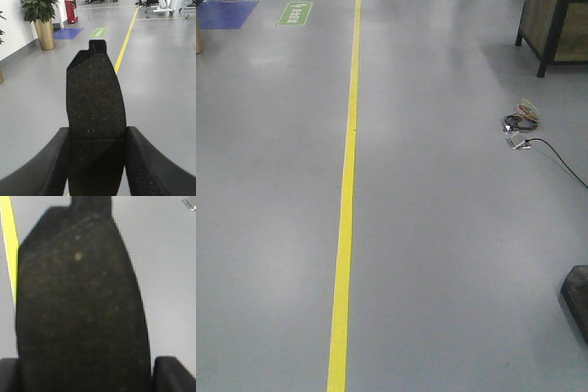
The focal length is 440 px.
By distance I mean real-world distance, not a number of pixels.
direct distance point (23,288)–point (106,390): 0.04 m
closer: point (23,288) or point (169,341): point (23,288)
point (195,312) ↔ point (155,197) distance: 0.86 m
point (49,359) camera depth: 0.12 m
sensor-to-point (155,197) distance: 2.32 m
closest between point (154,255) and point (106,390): point (106,390)
